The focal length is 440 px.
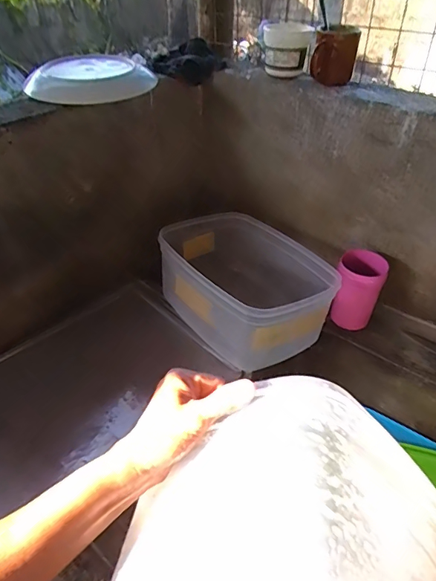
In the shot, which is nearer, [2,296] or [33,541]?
[33,541]

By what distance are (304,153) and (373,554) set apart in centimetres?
73.3

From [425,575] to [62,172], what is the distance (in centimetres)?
73.2

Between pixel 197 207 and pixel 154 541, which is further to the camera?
pixel 197 207

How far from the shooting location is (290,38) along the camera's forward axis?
31.47 inches

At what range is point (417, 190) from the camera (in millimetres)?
759

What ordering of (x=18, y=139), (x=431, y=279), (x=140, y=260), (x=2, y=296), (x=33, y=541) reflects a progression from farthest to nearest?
(x=140, y=260) → (x=431, y=279) → (x=2, y=296) → (x=18, y=139) → (x=33, y=541)

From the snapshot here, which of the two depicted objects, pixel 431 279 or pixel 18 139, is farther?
pixel 431 279

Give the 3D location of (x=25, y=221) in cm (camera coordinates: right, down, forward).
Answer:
(-33.0, -11.9, 74.7)

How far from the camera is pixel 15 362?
0.772m

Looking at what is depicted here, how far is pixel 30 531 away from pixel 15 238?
55.1cm

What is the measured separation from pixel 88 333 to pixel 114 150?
0.352 metres

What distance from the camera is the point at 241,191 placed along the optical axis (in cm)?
95.8

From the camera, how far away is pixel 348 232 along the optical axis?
34.70 inches

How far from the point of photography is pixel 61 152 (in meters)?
0.733

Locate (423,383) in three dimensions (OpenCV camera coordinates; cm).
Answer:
(36.7, 16.7, 78.4)

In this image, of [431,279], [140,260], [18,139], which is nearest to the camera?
[18,139]

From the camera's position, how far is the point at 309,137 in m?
0.834

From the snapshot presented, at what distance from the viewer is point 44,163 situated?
0.716 metres

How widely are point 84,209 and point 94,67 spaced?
0.258 m

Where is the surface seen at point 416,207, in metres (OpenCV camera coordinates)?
(0.349, -0.146, 0.777)

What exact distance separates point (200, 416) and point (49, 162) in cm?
56.5

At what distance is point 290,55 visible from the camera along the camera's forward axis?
0.814 meters
